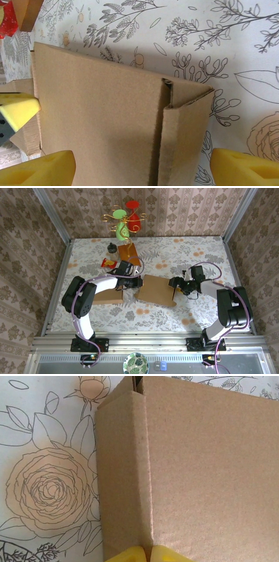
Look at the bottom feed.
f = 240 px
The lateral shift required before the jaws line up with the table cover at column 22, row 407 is 5.5 centimeters left.
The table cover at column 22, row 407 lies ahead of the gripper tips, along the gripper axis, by 3.4 centimeters.
